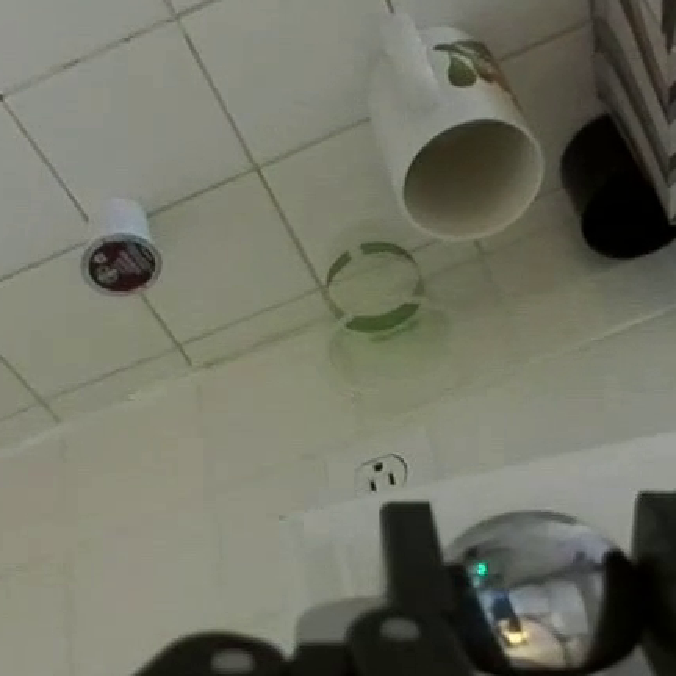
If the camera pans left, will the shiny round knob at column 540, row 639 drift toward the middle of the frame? No
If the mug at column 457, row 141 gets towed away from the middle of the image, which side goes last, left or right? Left
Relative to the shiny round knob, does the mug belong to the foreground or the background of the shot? The background
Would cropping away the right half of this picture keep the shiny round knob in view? No
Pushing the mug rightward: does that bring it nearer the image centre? No
